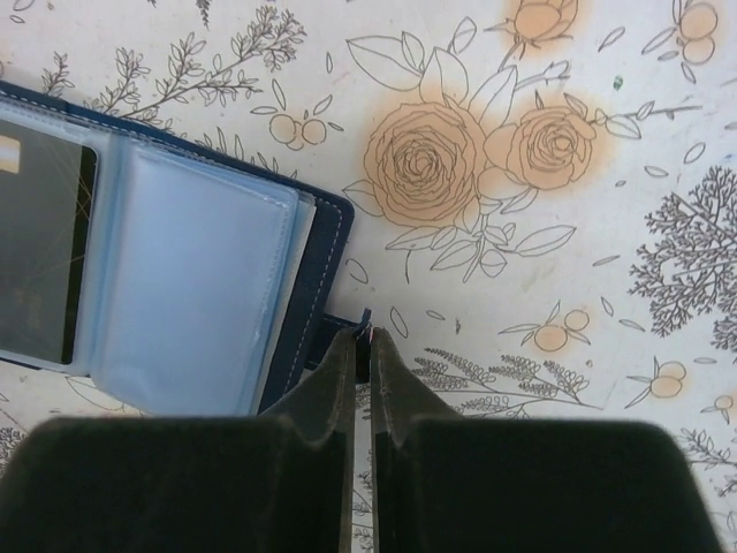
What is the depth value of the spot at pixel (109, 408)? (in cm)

Around 18.9cm.

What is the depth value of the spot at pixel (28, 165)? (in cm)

Around 14.8cm.

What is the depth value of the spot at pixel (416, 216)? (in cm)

Around 15.5cm.

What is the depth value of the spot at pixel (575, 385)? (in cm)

Around 16.9cm.

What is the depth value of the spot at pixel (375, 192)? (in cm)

Around 15.4cm.

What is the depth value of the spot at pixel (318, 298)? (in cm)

Around 15.9cm.

